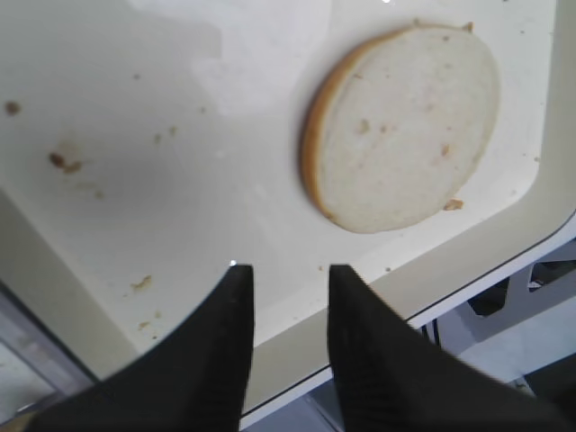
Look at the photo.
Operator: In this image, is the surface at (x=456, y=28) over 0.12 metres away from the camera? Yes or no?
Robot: yes
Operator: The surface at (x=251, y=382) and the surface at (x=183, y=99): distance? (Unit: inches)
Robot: approx. 5.7 inches
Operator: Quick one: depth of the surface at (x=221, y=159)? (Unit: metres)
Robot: approx. 0.166 metres
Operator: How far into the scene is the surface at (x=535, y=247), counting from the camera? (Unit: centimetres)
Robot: approx. 24.7 centimetres
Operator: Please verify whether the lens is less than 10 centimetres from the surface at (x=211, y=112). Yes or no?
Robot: no
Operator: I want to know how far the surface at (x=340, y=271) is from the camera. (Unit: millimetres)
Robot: approx. 111 millimetres
